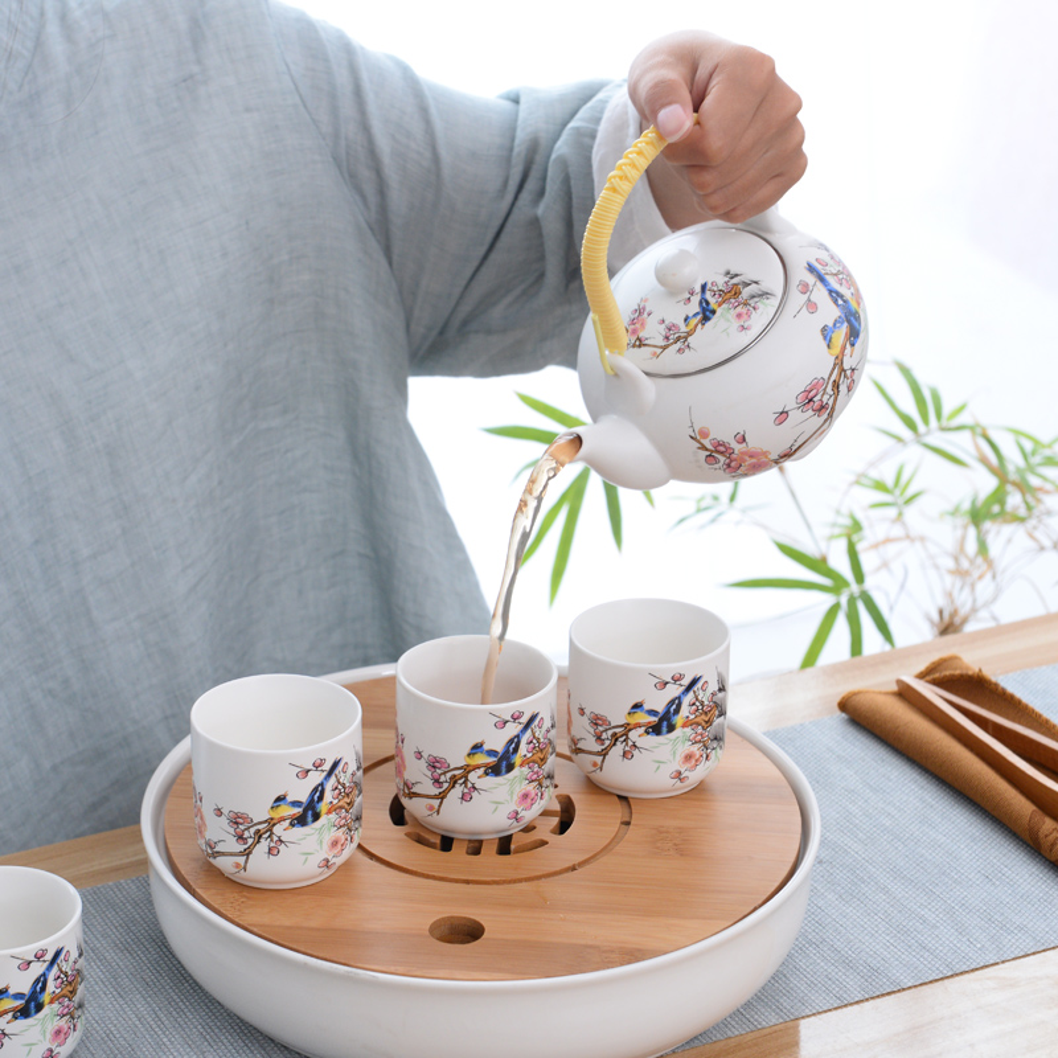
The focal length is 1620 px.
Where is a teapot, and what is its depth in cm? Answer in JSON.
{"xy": [710, 345], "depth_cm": 68.5}
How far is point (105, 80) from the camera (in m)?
0.874
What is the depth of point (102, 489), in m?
0.876
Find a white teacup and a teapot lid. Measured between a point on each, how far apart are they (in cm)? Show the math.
White teacup: pixel (278, 778), depth ≈ 63.3 cm
Teapot lid: pixel (700, 299), depth ≈ 68.7 cm
Difference in the image plane ≈ 25.9 cm
Depth difference = 68.7 − 63.3 = 5.4 cm
Total distance = √(difference in the image plane² + depth difference²) = √(25.9² + 5.4²) = 26.5 cm
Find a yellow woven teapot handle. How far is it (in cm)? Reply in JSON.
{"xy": [602, 244], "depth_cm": 66.5}
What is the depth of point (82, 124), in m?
0.869
